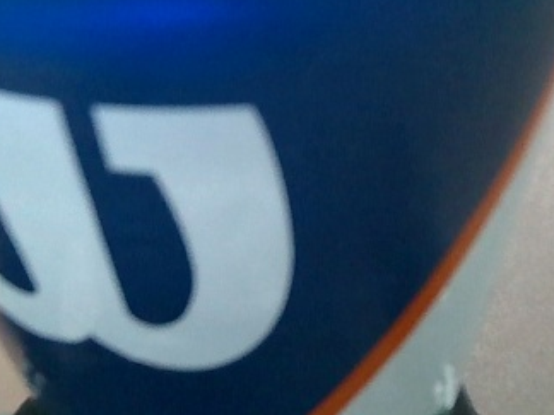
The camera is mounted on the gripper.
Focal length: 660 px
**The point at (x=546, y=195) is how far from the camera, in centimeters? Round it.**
around 28 cm

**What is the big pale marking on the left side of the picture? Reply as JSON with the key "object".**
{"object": "letter W"}

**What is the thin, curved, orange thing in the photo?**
An orange stripe

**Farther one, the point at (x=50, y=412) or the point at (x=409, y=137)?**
the point at (x=50, y=412)

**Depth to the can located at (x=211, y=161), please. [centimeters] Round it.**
around 6 cm

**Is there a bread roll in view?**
No, there isn't.

